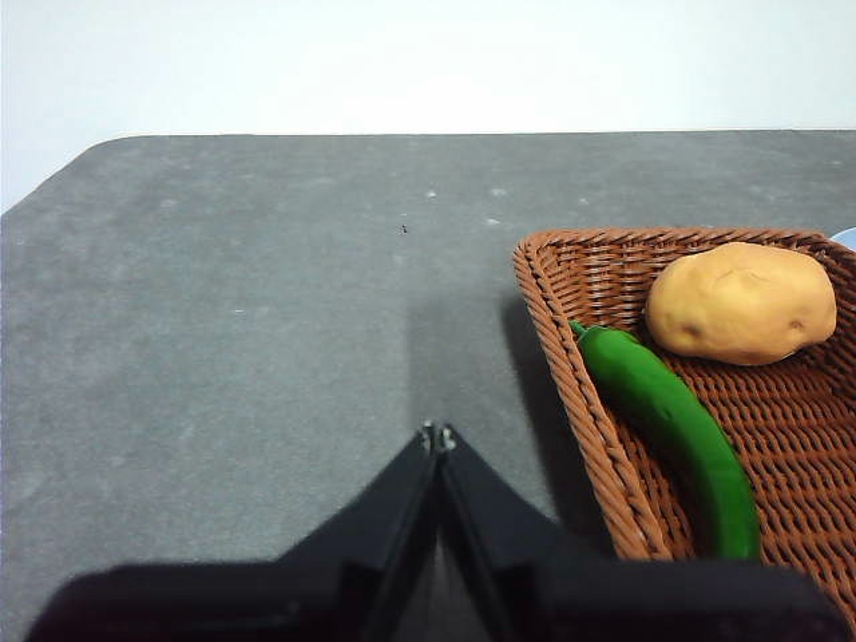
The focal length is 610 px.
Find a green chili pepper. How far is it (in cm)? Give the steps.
Pixel: (637, 384)
Endpoints: (652, 447), (707, 411)
Span in the image = √((707 − 652)² + (447 − 411)²) = 66 px
Real span ≈ 2.8 cm
Depth = focal length × real span ÷ span in the image = 610 × 2.8 ÷ 66 = 25.9 cm
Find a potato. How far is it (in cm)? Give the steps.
Pixel: (744, 304)
Endpoints: (740, 242), (740, 364)
Span in the image = 364 − 242 = 122 px
Real span ≈ 6.5 cm
Depth = focal length × real span ÷ span in the image = 610 × 6.5 ÷ 122 = 32.5 cm
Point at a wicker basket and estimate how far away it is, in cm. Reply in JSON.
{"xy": [785, 413], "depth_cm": 29.9}
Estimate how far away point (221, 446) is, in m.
0.292
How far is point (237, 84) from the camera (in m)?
0.695
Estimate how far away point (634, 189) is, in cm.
59.8
